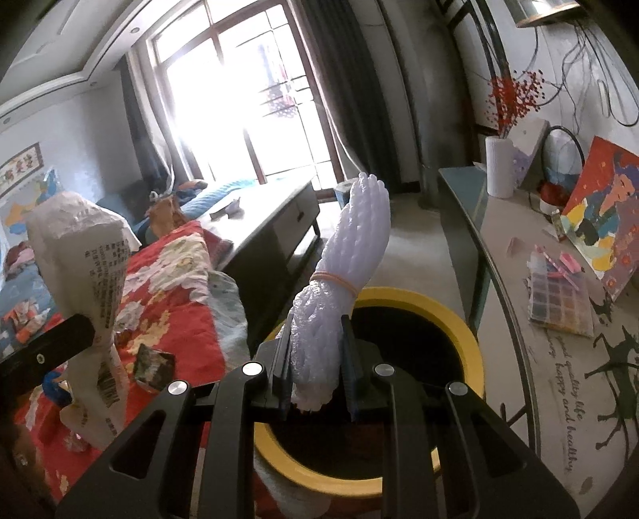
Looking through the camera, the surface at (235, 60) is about 171 centimetres away.
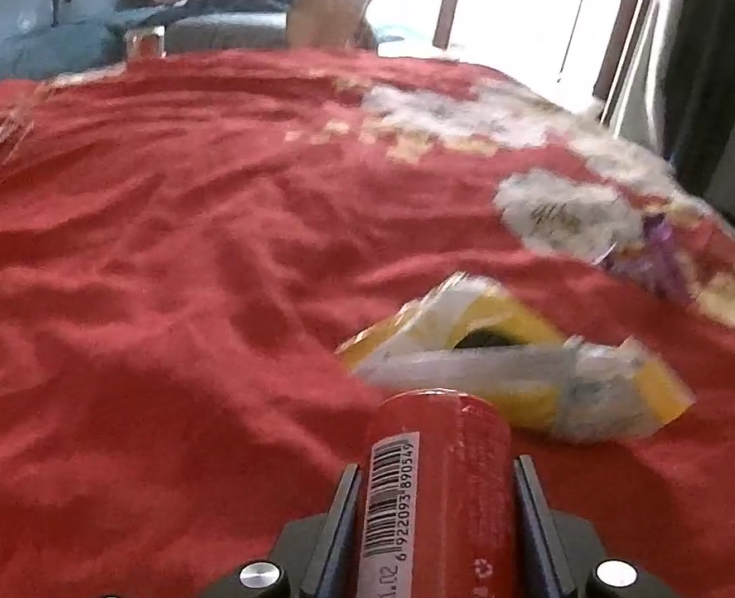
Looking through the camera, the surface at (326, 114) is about 38 centimetres away.
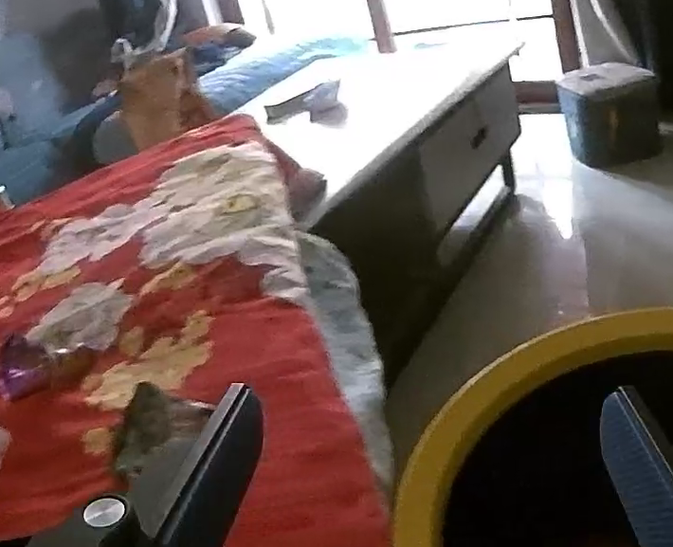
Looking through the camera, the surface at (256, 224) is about 46 centimetres away.
